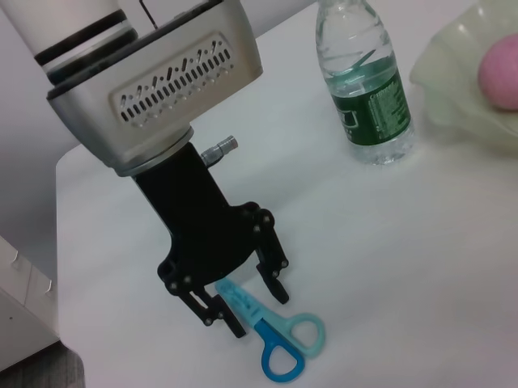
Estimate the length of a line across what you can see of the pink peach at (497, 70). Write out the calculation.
Actual size ≈ 5.6 cm
Edge pixels: (497, 41), (497, 109)
Apparent size = 109 - 41 = 68 px
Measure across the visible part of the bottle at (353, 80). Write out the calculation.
Actual size ≈ 5.8 cm
Edge pixels: (328, 88), (398, 69)
Apparent size = sqrt((398 - 328)^2 + (88 - 69)^2) = 73 px
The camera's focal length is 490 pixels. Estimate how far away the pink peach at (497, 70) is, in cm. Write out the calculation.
Depth = focal length * actual size / apparent size = 490 * 5.6 / 68 = 40.4 cm
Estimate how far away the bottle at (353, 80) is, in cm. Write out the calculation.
Depth = focal length * actual size / apparent size = 490 * 5.8 / 73 = 38.9 cm
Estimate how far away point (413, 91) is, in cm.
51.9
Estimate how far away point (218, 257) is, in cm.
32.7
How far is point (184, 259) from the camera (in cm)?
32.2
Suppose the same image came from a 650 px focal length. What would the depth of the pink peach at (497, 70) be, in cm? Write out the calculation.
Depth = focal length * actual size / apparent size = 650 * 5.6 / 68 = 53.5 cm
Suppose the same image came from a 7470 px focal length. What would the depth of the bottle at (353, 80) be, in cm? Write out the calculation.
Depth = focal length * actual size / apparent size = 7470 * 5.8 / 73 = 593.5 cm
